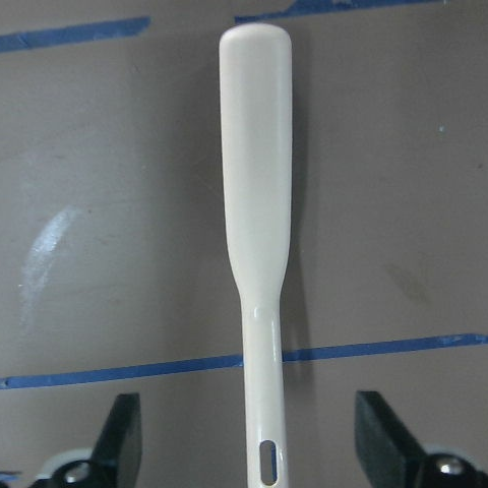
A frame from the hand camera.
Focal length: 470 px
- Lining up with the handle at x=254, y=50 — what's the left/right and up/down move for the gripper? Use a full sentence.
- Lining up the fingers on the handle at x=254, y=50 means moving them 1.1 cm to the right and 15.0 cm up.
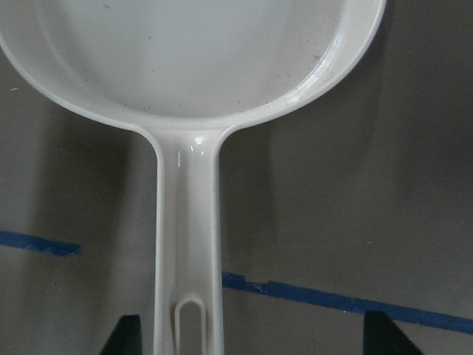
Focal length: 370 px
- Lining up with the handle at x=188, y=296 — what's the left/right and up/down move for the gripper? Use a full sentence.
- Lining up the fingers on the handle at x=188, y=296 means moving them 2.8 cm to the left and 0.7 cm up.
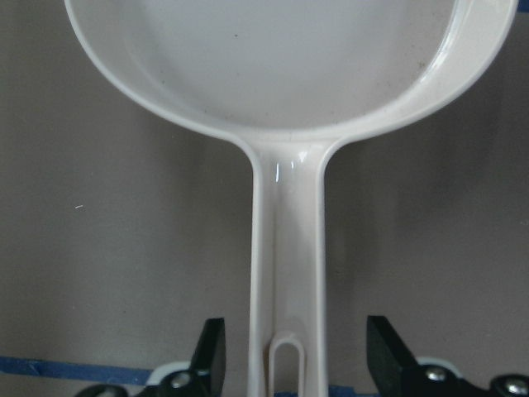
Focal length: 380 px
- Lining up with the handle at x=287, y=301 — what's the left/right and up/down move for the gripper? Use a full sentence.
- Lining up the fingers on the handle means moving them 0.3 cm to the left and 1.2 cm up.
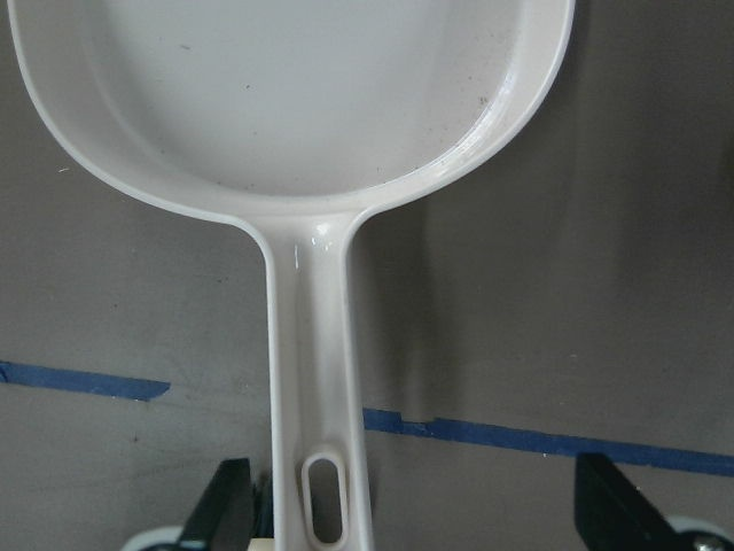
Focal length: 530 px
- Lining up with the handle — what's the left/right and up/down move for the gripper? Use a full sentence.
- Lining up the fingers on the handle means moving them 3.0 cm to the left and 2.0 cm up.
